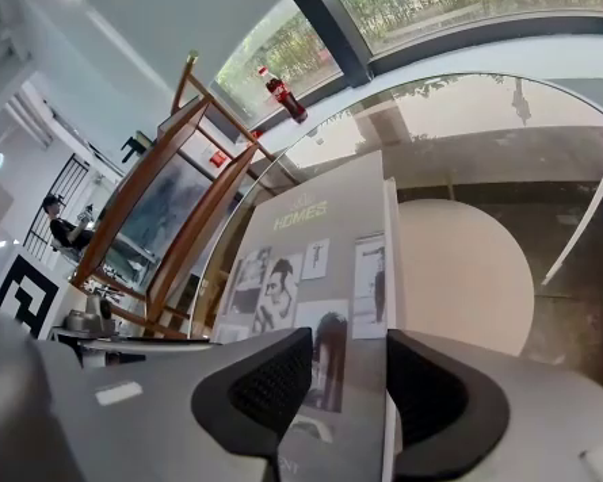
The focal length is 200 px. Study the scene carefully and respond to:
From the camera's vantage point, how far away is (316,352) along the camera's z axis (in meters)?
0.116

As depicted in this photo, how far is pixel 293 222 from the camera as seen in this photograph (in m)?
0.164

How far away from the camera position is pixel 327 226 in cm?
14.1

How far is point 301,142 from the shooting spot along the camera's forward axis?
0.418 meters

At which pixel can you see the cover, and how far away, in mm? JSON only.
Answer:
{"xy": [321, 270], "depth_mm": 132}

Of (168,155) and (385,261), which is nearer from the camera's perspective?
(385,261)

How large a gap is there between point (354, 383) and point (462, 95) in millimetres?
381

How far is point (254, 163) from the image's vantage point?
0.789 meters

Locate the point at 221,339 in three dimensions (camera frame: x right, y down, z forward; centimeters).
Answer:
(-7.1, 8.4, 17.2)

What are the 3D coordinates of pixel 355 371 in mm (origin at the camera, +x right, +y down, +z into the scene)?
(27, 72, 101)

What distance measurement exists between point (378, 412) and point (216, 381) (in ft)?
0.266

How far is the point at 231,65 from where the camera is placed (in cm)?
81.6

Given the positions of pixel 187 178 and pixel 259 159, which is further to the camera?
pixel 187 178

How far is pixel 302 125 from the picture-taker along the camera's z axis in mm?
688

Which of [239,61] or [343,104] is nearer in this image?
[343,104]

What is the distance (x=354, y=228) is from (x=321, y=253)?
0.027m

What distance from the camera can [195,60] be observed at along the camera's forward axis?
46.2cm

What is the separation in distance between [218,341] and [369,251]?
0.150 metres
